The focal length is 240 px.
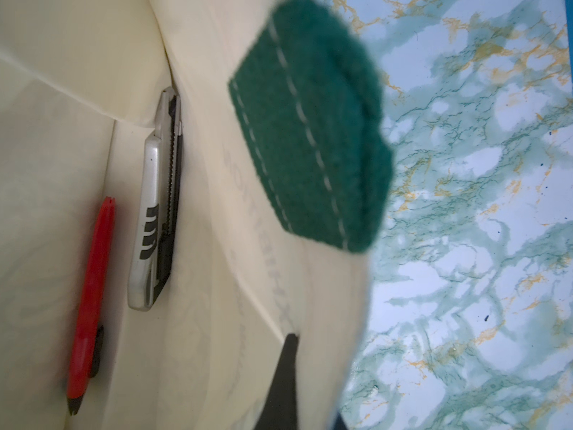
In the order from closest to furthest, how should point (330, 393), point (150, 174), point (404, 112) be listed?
point (330, 393) → point (150, 174) → point (404, 112)

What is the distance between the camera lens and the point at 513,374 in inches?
9.80

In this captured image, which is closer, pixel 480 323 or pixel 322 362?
pixel 322 362

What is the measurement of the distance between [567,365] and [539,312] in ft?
0.217

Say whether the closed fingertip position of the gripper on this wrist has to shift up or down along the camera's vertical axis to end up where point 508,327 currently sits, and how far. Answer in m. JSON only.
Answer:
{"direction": "down", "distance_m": 0.061}

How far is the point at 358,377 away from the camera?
0.235m

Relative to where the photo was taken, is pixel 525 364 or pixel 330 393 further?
pixel 525 364

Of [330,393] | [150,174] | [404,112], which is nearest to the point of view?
[330,393]

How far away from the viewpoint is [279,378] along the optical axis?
7.1 centimetres

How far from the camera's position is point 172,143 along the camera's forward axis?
0.163 m

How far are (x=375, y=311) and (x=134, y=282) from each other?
0.207m

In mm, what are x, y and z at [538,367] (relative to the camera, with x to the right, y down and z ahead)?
(268, 152, 251)

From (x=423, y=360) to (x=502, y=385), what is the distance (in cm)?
9.4

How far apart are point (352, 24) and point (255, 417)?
11.87 inches

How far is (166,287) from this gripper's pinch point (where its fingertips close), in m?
0.129

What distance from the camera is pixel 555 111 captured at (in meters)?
0.243

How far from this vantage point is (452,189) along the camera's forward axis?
0.237 metres

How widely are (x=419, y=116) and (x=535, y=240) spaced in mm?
175

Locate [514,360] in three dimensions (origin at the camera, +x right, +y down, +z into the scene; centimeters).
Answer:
(24.0, 14.3, 24.9)

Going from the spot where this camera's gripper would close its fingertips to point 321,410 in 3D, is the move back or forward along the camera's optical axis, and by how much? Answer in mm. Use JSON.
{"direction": "back", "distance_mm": 36}

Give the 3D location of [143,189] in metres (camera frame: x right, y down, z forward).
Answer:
(-0.092, -0.016, 0.156)

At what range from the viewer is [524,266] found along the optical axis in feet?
0.807

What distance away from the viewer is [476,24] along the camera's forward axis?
0.767ft

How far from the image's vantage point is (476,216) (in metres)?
0.240

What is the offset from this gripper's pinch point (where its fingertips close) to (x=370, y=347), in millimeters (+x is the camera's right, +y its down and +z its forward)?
(80, 72, 140)

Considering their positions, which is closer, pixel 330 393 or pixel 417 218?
pixel 330 393

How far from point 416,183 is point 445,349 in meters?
0.160
